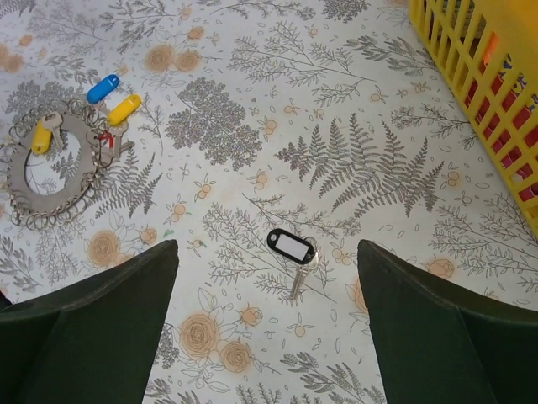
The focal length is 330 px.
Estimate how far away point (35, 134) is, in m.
0.417
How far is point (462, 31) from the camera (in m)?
0.242
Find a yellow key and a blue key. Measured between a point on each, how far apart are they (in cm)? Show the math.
Yellow key: at (131, 103), depth ≈ 39.4 cm
Blue key: at (109, 83), depth ≈ 40.9 cm
Difference in the image plane ≈ 4.5 cm
Depth difference = 40.9 − 39.4 = 1.5 cm
Distance = √(difference in the image plane² + depth difference²) = √(4.5² + 1.5²) = 4.7 cm
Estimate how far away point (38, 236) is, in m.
0.388
